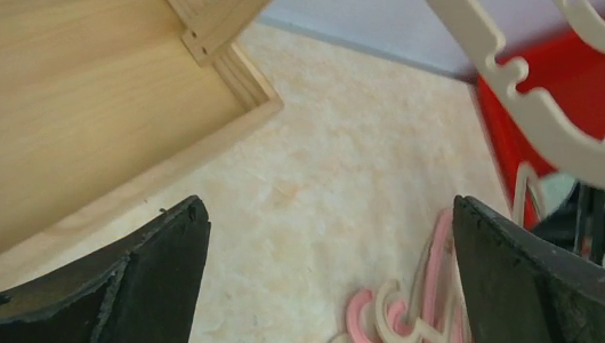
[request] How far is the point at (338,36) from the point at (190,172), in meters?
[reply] 0.367 meters
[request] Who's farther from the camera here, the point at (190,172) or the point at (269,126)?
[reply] the point at (269,126)
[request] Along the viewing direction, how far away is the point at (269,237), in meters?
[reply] 0.559 meters
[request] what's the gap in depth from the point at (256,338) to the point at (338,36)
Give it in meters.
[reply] 0.263 meters
